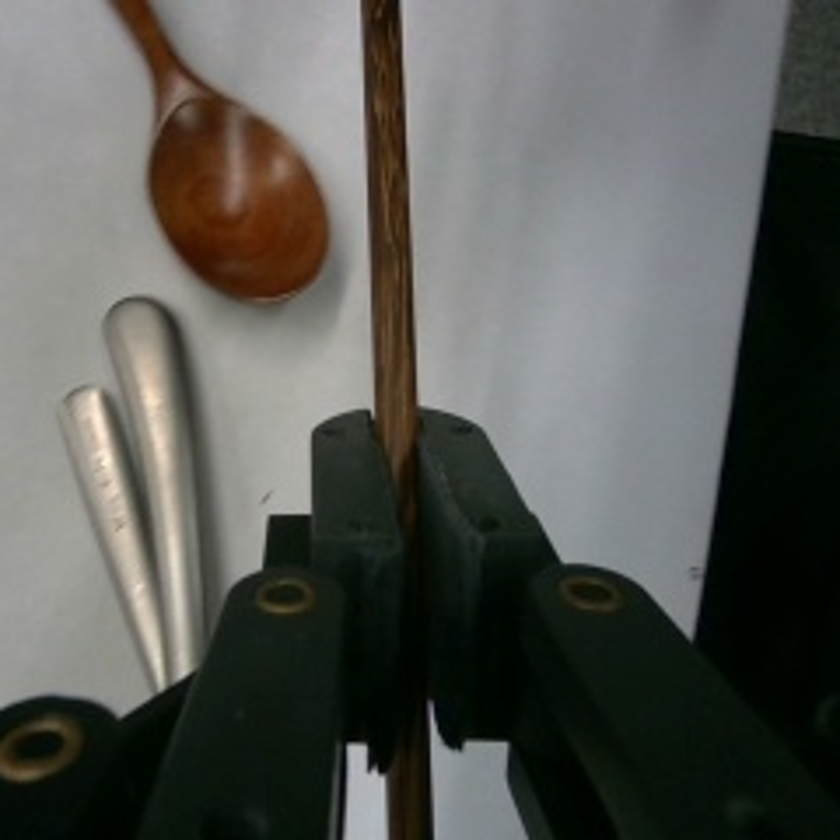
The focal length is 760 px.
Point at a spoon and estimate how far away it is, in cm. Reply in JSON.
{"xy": [239, 201], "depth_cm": 18.7}
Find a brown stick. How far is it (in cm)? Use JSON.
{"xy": [393, 320], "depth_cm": 11.0}
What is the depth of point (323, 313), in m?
0.197
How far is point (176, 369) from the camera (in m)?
0.190
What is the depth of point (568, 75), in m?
0.215
